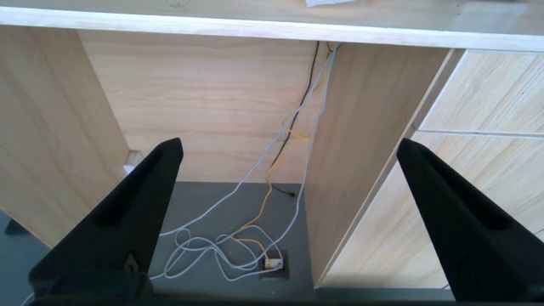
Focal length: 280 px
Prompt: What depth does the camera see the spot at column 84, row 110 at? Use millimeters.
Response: About 862 millimeters.

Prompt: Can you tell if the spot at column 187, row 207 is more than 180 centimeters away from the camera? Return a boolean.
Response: false

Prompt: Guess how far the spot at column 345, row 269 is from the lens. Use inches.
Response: It's roughly 33.9 inches from the lens.

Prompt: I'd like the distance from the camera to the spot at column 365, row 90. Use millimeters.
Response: It's about 637 millimeters away.

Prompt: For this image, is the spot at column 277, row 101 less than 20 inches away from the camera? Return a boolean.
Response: false

